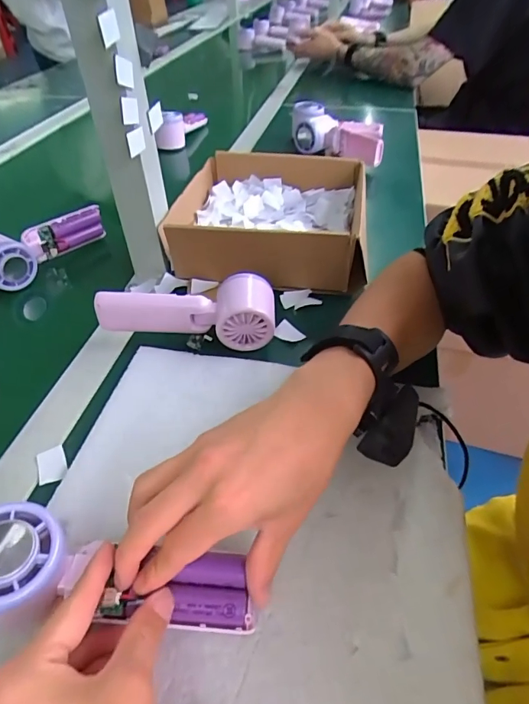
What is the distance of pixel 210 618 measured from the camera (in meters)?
0.247

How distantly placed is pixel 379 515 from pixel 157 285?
1.118ft

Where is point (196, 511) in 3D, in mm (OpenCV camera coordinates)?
(-35, 82, 229)

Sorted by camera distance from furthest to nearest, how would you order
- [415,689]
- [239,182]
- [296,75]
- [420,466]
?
1. [296,75]
2. [239,182]
3. [420,466]
4. [415,689]

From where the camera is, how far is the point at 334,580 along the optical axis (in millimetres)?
276

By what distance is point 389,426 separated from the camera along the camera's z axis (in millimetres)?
294

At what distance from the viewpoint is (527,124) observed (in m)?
1.144

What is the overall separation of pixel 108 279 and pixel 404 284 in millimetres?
397

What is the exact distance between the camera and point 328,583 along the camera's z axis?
0.901 feet

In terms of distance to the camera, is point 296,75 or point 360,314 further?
point 296,75

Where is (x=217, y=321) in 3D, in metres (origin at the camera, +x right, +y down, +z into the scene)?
(-0.043, -0.029, 0.411)

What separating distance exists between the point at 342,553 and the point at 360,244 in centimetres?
29.6

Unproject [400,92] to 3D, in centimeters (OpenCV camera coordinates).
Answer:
(33.1, -63.3, 108.7)

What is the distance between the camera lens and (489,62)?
1.090 meters

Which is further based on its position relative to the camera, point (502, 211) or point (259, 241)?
point (259, 241)

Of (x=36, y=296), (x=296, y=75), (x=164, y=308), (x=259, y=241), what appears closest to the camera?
(x=164, y=308)

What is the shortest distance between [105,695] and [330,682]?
12.2 cm

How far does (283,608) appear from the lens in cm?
26.5

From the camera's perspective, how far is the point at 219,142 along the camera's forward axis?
2629 millimetres

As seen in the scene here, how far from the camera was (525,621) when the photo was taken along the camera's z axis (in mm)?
346

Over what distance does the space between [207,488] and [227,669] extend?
0.106m

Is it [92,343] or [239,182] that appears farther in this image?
[239,182]

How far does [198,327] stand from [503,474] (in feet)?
2.025
